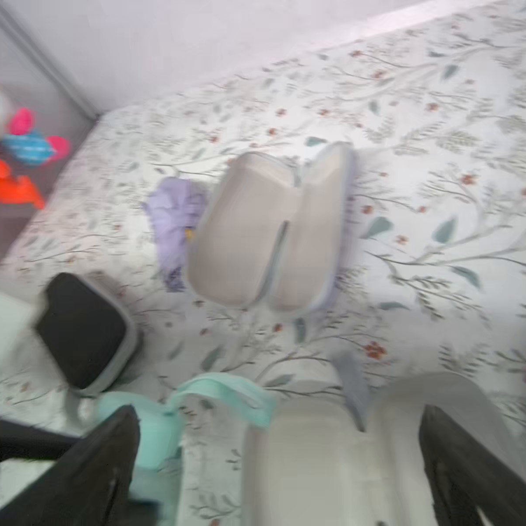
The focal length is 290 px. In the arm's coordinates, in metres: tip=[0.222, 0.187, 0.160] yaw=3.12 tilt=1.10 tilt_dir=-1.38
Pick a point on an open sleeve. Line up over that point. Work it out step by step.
Open sleeve: at (332, 455)
Where the gripper would land: (362, 451)
Offset right in the picture ≈ -0.022 m
Offset up in the picture ≈ -0.001 m
Picture right, in the arm's axes = (cos(yaw), sin(yaw)) = (cos(3.12), sin(3.12)) = (-1.000, 0.022)
Picture up, in the arm's axes = (-sin(yaw), cos(yaw)) = (-0.022, -1.000)
Move = offset right × picture right + offset up × picture up = -0.022 × (-1.000, 0.022) + (-0.001) × (-0.022, -1.000) = (0.022, 0.001) m
Goal = tip + move = (0.222, 0.187) + (0.022, 0.001) = (0.244, 0.188) m
Length of the move = √(0.022² + 0.001²) = 0.022 m
Lined up to begin with (within 0.02 m)? 0.022 ≥ 0.02, so no
